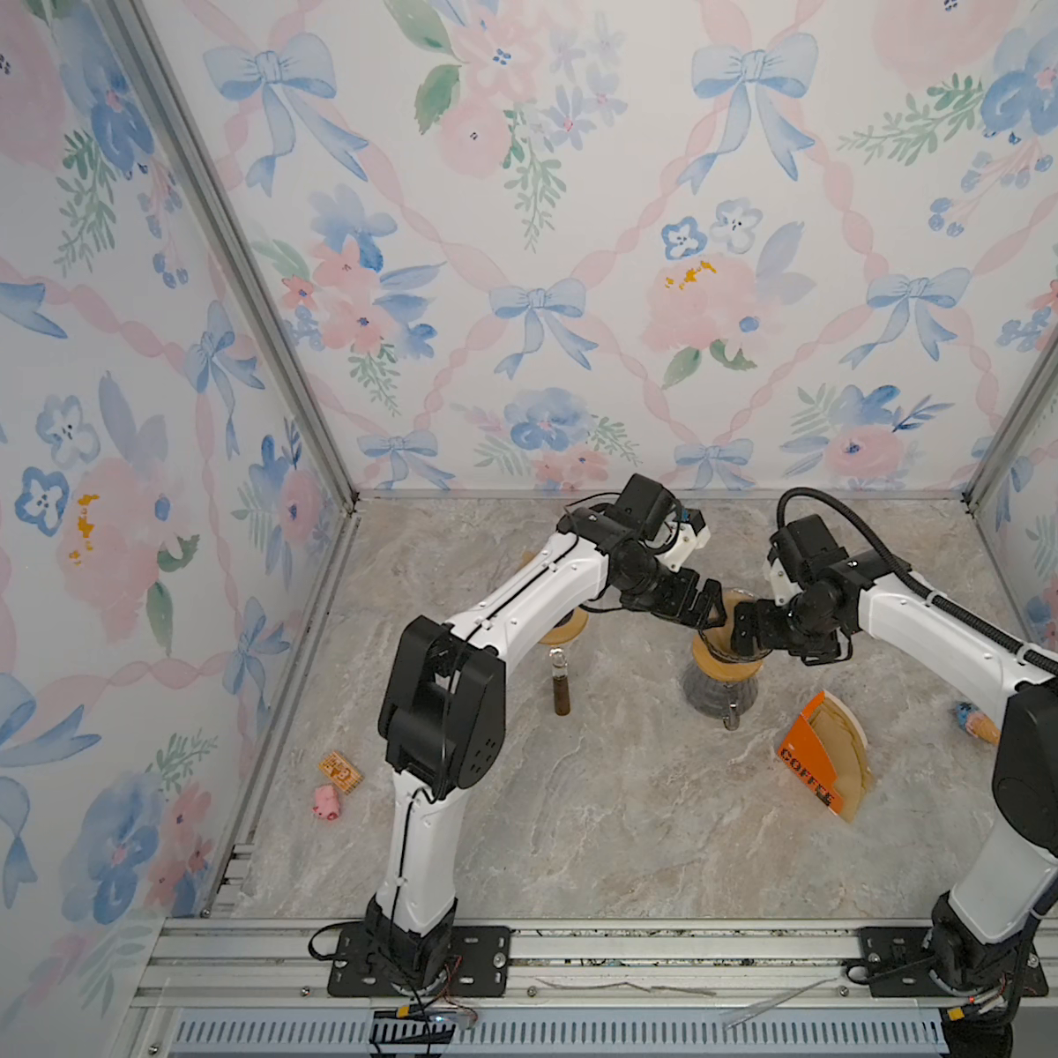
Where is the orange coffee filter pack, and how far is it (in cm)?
(828, 751), 86.5 cm
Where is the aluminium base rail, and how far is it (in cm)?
(740, 976), 75.3 cm
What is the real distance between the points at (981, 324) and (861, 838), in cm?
79.4
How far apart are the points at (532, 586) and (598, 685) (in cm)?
42.0
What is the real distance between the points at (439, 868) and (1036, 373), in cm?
112.6
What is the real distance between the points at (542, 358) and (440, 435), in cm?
24.9
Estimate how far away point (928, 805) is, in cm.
88.2
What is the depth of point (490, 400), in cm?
113.1
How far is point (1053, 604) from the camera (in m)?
1.068
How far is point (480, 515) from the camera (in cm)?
122.1
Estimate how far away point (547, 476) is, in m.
1.256
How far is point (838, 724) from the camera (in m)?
0.854
